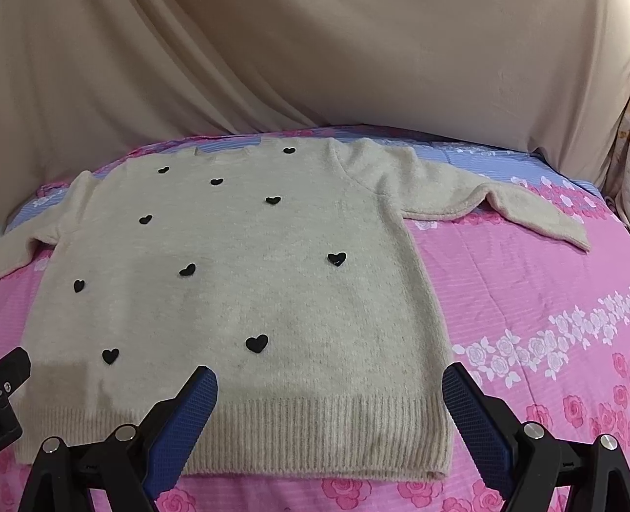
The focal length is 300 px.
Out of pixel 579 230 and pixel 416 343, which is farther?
pixel 579 230

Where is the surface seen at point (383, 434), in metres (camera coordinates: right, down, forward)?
(0.051, 0.132, 0.193)

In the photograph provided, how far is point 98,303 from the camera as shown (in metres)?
0.271

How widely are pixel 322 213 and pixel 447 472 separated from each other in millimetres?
307

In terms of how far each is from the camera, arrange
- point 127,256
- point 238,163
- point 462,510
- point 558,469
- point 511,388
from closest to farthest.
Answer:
point 558,469 → point 462,510 → point 511,388 → point 127,256 → point 238,163

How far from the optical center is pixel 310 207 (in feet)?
1.250

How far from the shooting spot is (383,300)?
0.283 meters

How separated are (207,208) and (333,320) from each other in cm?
23.0

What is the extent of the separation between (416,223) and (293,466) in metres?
0.318

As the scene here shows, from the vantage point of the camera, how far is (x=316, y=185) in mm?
417

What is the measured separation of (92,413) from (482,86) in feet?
2.408

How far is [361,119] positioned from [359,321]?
0.463 m

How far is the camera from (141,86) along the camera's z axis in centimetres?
45.7

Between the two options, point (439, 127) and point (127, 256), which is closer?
point (127, 256)

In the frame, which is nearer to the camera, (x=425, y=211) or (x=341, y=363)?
(x=341, y=363)

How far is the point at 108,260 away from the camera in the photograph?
1.042 ft

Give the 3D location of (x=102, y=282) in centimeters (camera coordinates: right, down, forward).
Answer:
(-25.1, 2.4, 29.2)

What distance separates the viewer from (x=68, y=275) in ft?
0.973

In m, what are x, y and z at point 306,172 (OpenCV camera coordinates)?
(-0.013, -0.125, 0.441)

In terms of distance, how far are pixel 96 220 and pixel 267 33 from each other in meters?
0.396

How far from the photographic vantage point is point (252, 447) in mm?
186

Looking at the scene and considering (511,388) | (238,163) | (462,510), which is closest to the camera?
(462,510)

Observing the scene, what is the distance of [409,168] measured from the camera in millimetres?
453
